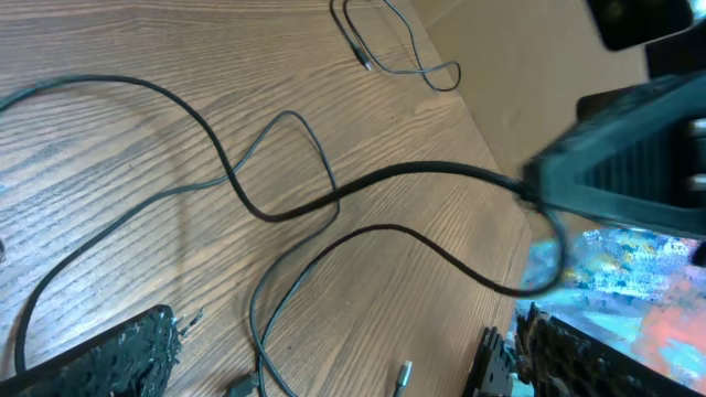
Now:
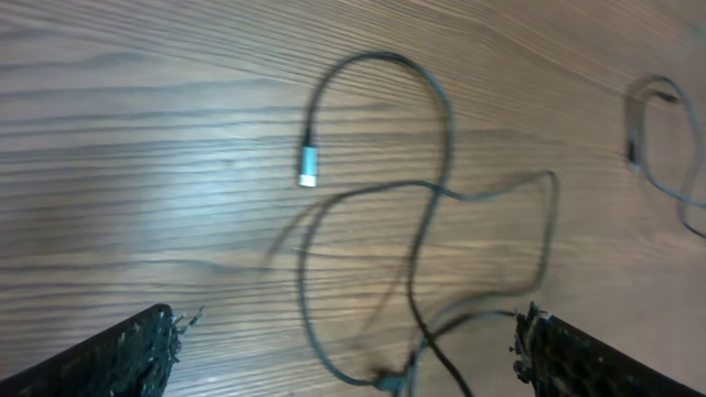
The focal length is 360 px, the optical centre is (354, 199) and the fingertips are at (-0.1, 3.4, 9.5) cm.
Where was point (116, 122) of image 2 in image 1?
out of view
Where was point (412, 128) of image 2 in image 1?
[113, 150]
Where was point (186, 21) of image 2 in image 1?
out of view
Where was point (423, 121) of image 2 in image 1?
[121, 137]
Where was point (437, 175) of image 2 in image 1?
[175, 177]
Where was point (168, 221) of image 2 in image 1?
out of view
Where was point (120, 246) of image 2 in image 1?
out of view
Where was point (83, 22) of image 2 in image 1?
out of view
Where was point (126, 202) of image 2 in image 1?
out of view
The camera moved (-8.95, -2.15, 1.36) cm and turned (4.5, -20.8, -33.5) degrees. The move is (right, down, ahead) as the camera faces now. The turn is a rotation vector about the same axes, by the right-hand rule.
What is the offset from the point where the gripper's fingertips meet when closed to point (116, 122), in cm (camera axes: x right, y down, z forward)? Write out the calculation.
In image 1: out of view, so can't triangulate
Depth ≈ 20.7 cm
Right of the camera = (x − centre x) × depth ÷ focal length = (116 − 354) × 20.7 ÷ 360 = -13.7 cm
Down from the camera = (y − centre y) × depth ÷ focal length = (122 − 199) × 20.7 ÷ 360 = -4.4 cm
Offset = (right, down, depth) − fingertips = (-13.7, -4.4, 20.7) − (-0.1, 3.4, 9.5) = (-13.6, -7.8, 11.2) cm
Would the fingertips close on that exact spot? no
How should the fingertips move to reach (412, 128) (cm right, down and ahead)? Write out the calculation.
In image 1: (113, 150)
Lens distortion: small
Corrected for the turn = (113, 150) rotated by (-4.5, 20.8, 33.5) degrees = (314, 109)
Disparity in x = 314 − 412 = -98 px
Pixels from centre = 314 − 354 = -40 px
Depth = (focal length × move right − pixels from centre × move ahead) ÷ disparity = (360 × (-8.95) − (-40) × 1.36) ÷ (-98) = (-3222 − (-54.4)) ÷ (-98) = -3167.6 ÷ (-98) = 32.3 cm
Right of the camera = (x − centre x) × depth ÷ focal length = (412 − 354) × 32.3 ÷ 360 = 5.2 cm
Down from the camera = (y − centre y) × depth ÷ focal length = (128 − 199) × 32.3 ÷ 360 = -6.4 cm
Offset = (right, down, depth) − fingertips = (5.2, -6.4, 32.3) − (-0.1, 3.4, 9.5) = (5.3, -9.8, 22.8) cm
Would the fingertips close on that exact spot? no
